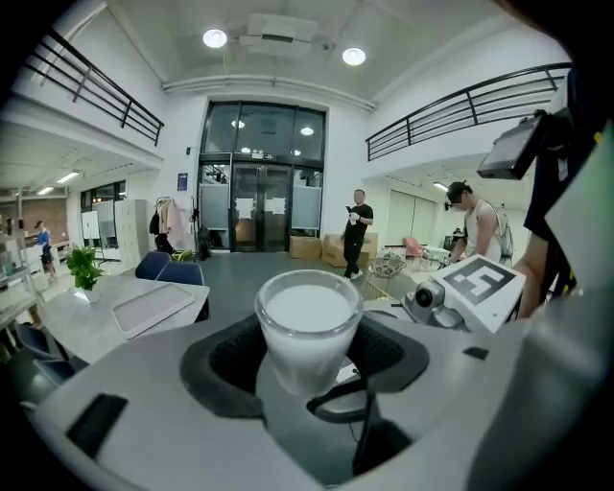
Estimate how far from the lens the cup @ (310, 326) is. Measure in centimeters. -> 7.8 cm
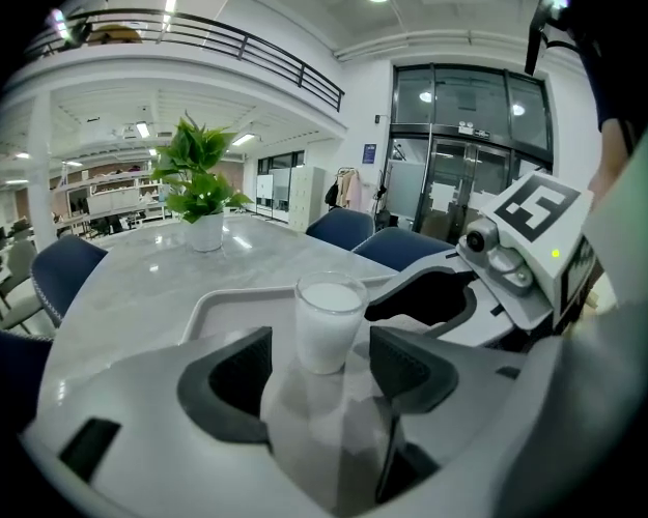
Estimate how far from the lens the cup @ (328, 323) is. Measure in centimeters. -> 10.9 cm
